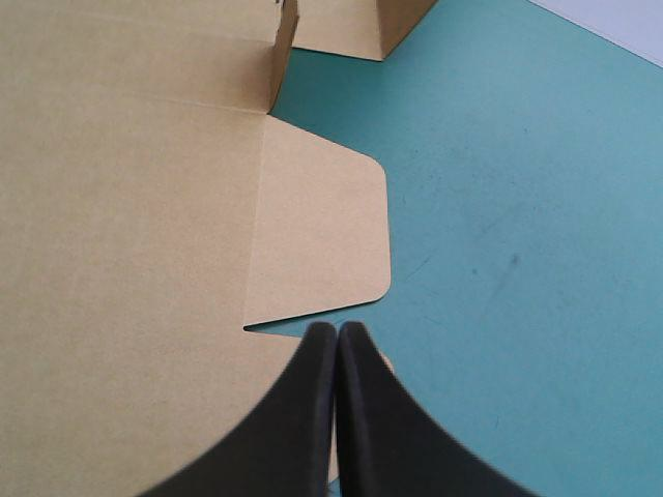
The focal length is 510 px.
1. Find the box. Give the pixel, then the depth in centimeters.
(136, 206), 35.4cm
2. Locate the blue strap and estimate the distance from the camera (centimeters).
not found
